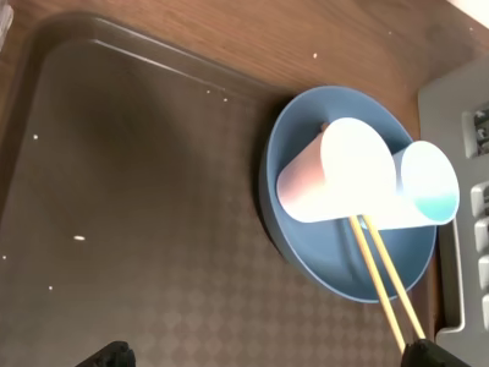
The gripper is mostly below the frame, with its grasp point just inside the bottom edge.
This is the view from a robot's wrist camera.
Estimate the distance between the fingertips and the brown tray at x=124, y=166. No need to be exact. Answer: 0.24 meters
